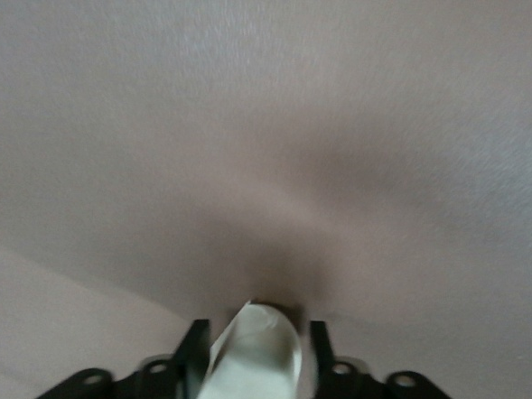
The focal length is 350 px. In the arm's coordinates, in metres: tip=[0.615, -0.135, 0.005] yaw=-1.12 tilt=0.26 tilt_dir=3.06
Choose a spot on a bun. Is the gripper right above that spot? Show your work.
Bun: pixel (255, 370)
Spot straight below the gripper: (258, 352)
Gap right in the image ≈ 0.004 m
Gap up in the image ≈ 0.013 m (as if seen from straight overhead; perspective puts the point's pixel below the landing spot)
Image right, in the arm's axes = (cos(yaw), sin(yaw)) = (cos(-1.12), sin(-1.12)) = (0.436, -0.900)
Image up, in the arm's axes = (-sin(yaw), cos(yaw)) = (0.900, 0.436)
Move = gap right × image right + gap up × image up = 0.004 × (0.436, -0.900) + 0.013 × (0.900, 0.436) = (0.013, 0.002) m
Target = tip + move = (0.615, -0.135) + (0.013, 0.002) = (0.628, -0.133) m
Length of the move = √(0.013² + 0.002²) = 0.013 m
Lined up (within 0.02 m)? 0.013 < 0.02, so yes
